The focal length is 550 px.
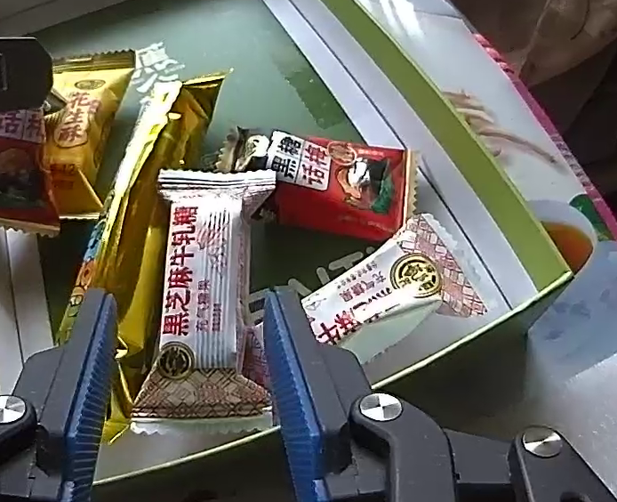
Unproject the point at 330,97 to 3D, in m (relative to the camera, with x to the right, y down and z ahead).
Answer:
(0.009, -0.057, 0.202)

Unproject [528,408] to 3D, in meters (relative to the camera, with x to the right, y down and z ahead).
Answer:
(0.063, 0.045, 0.141)

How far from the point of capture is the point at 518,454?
78mm

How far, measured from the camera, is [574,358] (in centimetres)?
15.1

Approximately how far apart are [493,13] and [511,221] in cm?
44.9

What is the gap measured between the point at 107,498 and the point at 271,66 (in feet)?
0.550

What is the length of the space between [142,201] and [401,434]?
10.2 cm

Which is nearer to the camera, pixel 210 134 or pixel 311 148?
pixel 311 148

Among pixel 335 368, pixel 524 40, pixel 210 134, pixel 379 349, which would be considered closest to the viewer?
pixel 335 368

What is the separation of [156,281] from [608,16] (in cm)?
50.8

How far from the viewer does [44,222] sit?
152mm

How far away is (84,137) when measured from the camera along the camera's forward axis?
0.168 meters

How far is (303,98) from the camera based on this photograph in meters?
0.202

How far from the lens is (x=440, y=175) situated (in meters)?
0.174

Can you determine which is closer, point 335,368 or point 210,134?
point 335,368

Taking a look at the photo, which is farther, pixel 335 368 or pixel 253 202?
pixel 253 202

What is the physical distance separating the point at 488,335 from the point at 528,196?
0.074 metres

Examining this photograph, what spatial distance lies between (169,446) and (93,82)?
134 mm

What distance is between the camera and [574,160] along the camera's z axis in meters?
0.194

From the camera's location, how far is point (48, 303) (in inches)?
6.23

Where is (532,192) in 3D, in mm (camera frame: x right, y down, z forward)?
(80, -17, 182)

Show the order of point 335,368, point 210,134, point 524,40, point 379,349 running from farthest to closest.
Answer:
point 524,40
point 210,134
point 379,349
point 335,368

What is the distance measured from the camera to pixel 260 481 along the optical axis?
0.437 ft
